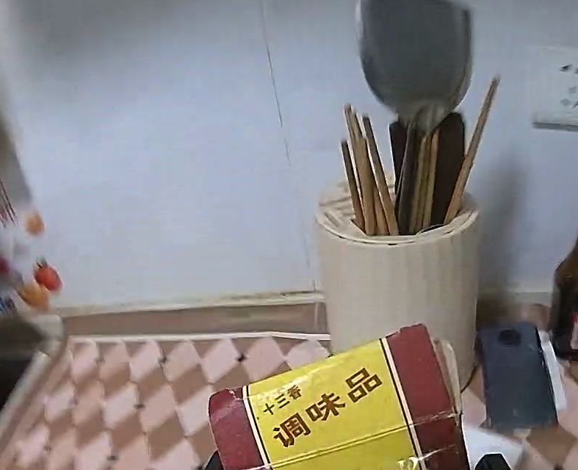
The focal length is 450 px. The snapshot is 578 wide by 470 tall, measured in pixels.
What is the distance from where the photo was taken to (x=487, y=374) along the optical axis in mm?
460

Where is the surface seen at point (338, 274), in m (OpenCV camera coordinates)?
(0.044, 0.035, 0.408)

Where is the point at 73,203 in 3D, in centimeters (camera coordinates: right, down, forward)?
(-30.7, -5.9, 60.4)

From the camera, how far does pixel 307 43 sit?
45.2cm

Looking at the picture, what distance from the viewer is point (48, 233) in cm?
63.8

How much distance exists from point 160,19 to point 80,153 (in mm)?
207

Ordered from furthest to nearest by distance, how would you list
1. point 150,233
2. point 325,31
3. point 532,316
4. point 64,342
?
point 64,342
point 150,233
point 532,316
point 325,31

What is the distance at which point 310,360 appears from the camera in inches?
21.72

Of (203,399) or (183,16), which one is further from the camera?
(203,399)

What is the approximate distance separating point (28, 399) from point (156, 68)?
0.505m

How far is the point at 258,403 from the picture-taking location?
9.9 cm

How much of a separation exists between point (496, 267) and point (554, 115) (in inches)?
8.00

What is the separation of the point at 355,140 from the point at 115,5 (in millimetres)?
357

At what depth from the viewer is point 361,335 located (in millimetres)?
418

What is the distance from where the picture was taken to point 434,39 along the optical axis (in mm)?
280

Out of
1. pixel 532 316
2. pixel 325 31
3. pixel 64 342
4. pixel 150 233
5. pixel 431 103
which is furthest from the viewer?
pixel 64 342

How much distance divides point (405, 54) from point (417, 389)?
0.249 m

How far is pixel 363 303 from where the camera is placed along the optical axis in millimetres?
396

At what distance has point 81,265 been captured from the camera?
0.653 m

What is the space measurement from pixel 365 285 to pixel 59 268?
516mm

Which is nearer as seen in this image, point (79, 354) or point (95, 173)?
point (95, 173)

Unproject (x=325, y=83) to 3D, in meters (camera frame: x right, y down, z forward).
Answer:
(0.034, -0.164, 0.469)

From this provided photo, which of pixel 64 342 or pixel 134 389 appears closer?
pixel 134 389
